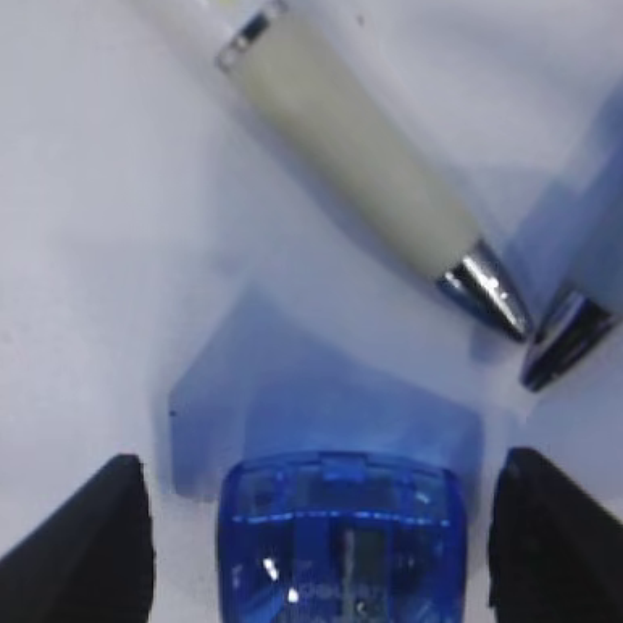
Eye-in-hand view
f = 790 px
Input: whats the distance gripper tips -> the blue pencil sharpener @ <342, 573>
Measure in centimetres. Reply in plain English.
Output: The separation between the fingertips and the blue pencil sharpener @ <342, 573> measures 1.5 centimetres.
